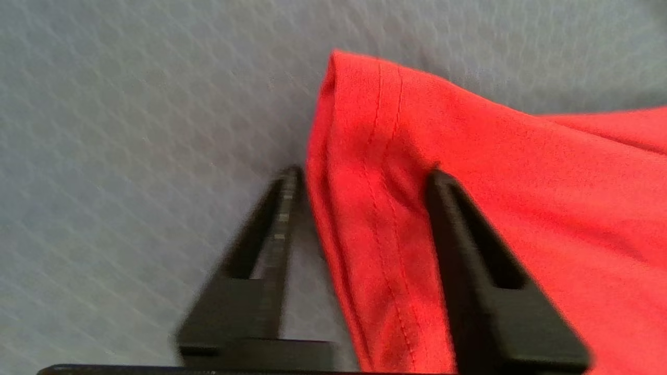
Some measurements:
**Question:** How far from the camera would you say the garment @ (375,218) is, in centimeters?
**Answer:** ~11.7 centimeters

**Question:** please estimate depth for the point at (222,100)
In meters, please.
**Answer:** ~0.119 meters

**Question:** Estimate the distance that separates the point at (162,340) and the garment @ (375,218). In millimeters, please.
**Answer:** ~87 millimeters

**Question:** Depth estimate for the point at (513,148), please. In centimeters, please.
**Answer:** ~11.8 centimeters

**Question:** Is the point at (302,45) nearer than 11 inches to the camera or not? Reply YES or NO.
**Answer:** YES

